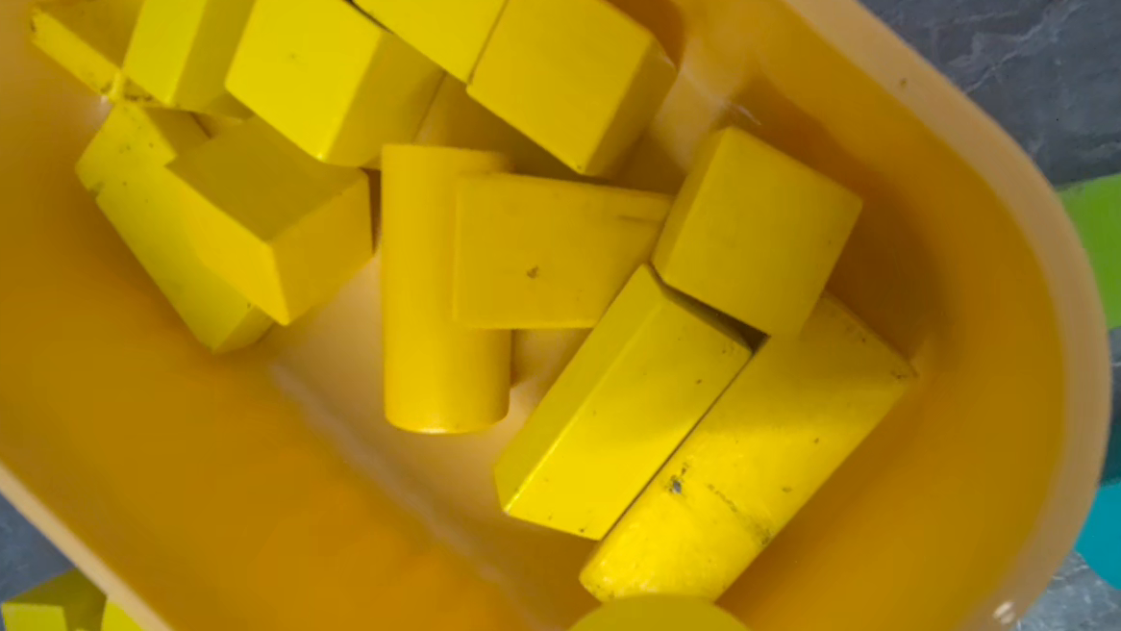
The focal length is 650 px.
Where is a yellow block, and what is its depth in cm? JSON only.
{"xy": [657, 361], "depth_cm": 14.3}
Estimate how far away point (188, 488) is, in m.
0.152
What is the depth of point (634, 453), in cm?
15.1
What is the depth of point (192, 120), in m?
0.175
